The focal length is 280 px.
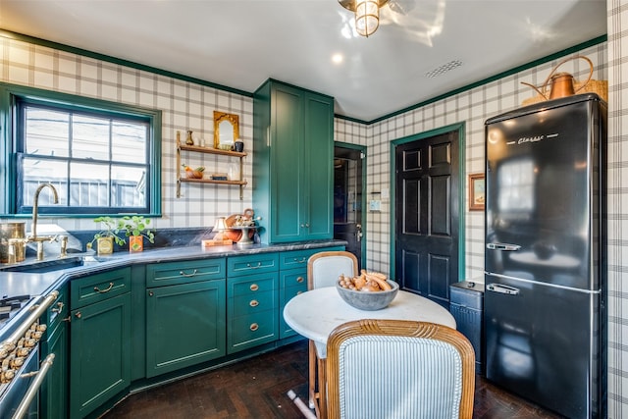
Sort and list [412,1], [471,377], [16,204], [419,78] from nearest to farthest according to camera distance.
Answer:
1. [471,377]
2. [412,1]
3. [16,204]
4. [419,78]

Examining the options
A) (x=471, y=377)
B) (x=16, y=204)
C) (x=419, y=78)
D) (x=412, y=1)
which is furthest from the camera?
(x=419, y=78)

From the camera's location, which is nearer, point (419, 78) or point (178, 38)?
point (178, 38)

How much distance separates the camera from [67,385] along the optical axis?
1581mm

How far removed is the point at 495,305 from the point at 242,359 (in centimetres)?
214

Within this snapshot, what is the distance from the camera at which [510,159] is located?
2059mm

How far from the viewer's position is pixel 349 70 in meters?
2.72

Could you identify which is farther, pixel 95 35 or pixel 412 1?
pixel 95 35

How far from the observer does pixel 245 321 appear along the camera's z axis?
2.51m

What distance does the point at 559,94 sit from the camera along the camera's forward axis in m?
1.96

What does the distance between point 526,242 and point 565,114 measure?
0.86m

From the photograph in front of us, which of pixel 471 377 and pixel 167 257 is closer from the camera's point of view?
pixel 471 377

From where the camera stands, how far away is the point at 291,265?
2.79 metres

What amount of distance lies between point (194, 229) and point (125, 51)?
1.68 m

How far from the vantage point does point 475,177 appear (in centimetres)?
298

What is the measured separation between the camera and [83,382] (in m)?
1.68

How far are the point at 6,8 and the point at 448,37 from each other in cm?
317

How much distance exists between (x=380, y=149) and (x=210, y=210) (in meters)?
2.51

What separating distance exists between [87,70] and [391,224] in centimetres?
363

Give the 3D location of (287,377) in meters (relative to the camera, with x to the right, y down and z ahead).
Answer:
(-0.22, 1.35, 2.27)

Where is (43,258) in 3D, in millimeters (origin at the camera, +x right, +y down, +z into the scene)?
(-1907, 346, 1983)

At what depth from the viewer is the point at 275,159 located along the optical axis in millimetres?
2938

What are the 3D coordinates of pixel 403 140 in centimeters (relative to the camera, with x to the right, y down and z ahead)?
(120, -92, 376)
